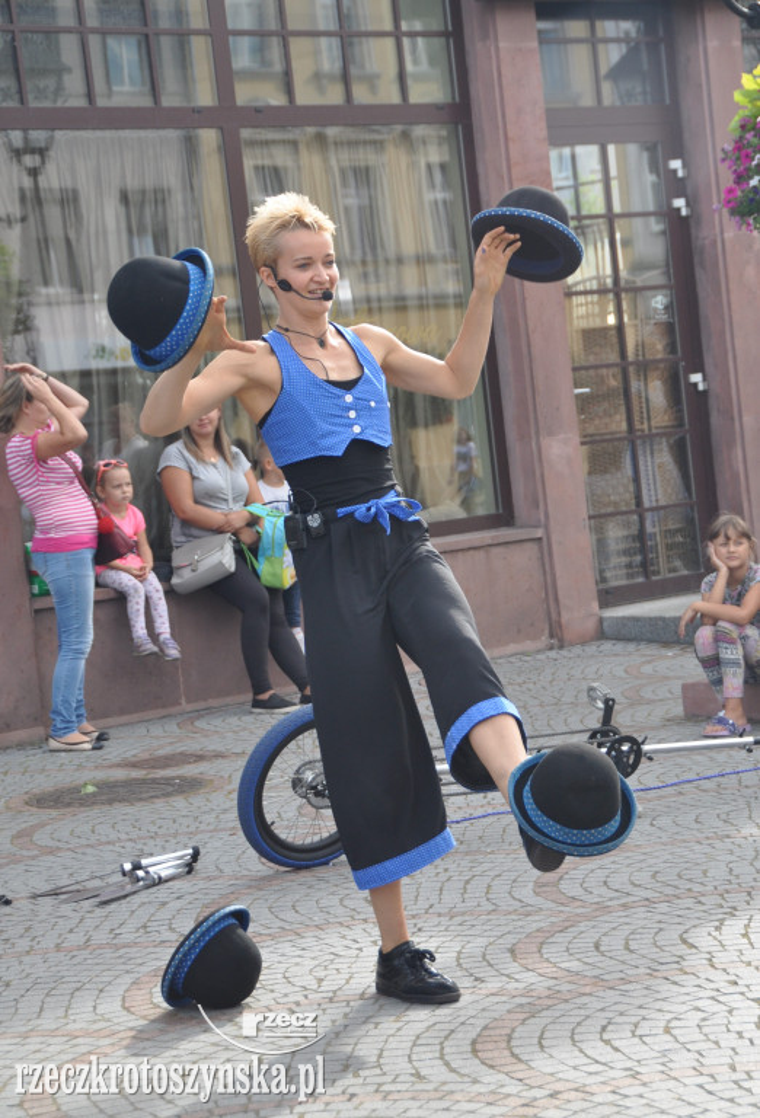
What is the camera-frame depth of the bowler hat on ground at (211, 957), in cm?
395.5
